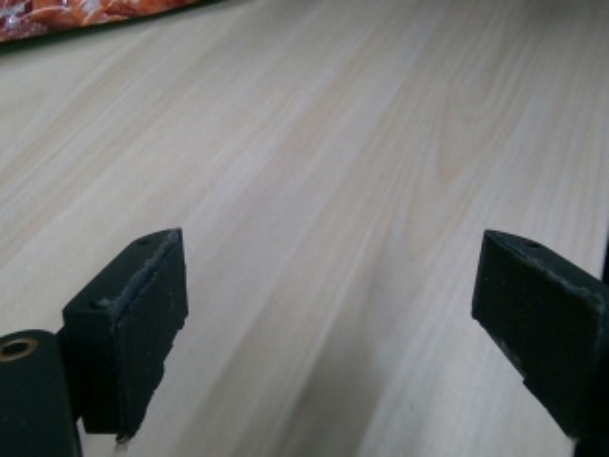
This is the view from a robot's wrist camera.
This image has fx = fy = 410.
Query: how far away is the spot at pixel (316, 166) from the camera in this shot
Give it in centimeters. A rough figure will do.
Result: 17
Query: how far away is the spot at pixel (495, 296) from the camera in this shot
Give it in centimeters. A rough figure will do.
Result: 9
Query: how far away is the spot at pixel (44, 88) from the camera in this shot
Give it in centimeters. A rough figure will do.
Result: 18
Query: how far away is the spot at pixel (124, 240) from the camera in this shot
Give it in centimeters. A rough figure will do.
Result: 15
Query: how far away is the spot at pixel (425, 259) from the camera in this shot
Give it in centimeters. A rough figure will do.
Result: 16
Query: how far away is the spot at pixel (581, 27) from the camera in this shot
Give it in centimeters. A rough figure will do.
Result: 24
